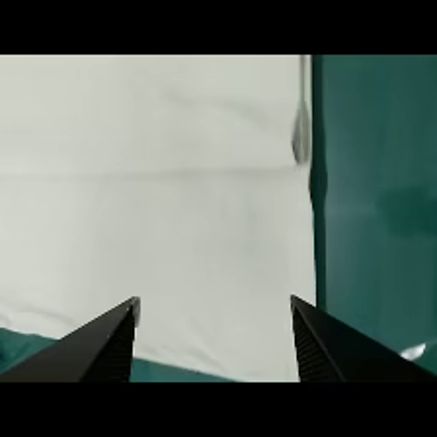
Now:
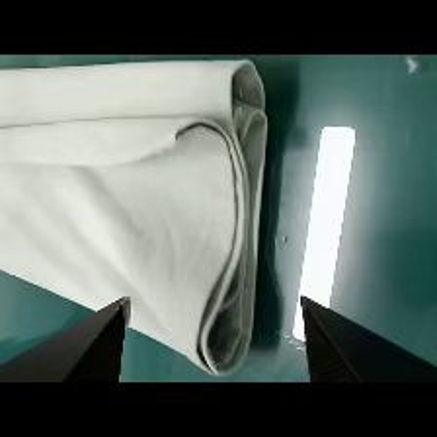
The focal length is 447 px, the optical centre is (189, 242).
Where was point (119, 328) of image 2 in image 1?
on the gripper
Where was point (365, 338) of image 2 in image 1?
on the gripper
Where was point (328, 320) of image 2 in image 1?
on the gripper
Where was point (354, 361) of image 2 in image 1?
on the gripper
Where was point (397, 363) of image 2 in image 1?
on the gripper
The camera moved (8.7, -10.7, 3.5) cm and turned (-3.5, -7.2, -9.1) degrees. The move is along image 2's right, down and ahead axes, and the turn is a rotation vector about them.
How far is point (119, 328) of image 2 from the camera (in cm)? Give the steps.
Same point in image 1: it moves with the camera, so can't triangulate
Estimated depth: about 15.7 cm
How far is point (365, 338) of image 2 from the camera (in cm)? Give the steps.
Same point in image 1: it moves with the camera, so can't triangulate
Estimated depth: about 12.5 cm
